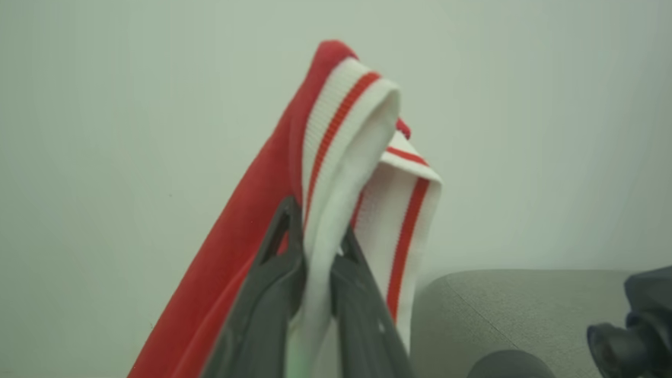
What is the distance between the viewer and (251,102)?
1.922 feet

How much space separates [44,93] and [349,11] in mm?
472

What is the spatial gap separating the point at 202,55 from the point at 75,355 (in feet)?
1.850

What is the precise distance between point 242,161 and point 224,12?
0.749ft

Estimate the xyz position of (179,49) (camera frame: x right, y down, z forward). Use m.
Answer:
(-0.230, -0.207, 0.531)

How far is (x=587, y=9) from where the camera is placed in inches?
28.26

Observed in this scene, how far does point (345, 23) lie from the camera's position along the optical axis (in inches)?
23.41

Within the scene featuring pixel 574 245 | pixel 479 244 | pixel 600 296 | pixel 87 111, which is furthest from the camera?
pixel 574 245

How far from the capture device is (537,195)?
2.687ft

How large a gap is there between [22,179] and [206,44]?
1.120ft

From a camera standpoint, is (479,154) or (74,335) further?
(479,154)

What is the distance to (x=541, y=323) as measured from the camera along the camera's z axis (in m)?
0.584

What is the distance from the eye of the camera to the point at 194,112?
0.563 metres

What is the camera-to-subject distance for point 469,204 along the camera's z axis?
77.1cm

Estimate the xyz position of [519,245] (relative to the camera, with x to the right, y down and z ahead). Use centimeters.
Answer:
(41.0, 12.6, 84.5)

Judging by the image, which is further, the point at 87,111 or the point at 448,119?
the point at 448,119

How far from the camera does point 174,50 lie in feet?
1.737

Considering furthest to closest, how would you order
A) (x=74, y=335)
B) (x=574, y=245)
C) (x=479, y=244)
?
(x=574, y=245), (x=479, y=244), (x=74, y=335)

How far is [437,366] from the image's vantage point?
644 millimetres

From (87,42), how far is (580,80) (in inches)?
34.67

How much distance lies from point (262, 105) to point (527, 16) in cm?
50.2

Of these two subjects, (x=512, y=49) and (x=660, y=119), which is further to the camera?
(x=660, y=119)

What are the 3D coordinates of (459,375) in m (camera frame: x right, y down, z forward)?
(0.199, 0.300, 0.597)
